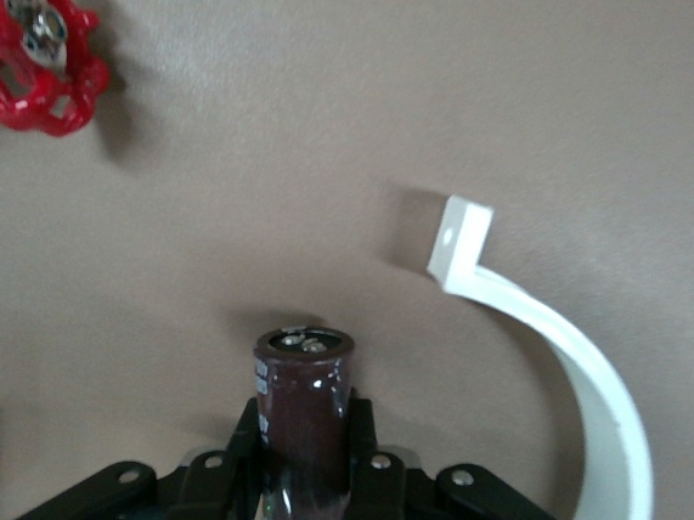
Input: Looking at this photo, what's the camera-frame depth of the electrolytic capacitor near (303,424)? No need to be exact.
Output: 13 cm
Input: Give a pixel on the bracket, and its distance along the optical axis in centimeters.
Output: (598,388), 14 cm
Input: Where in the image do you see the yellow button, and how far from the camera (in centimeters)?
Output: Can't see any yellow button
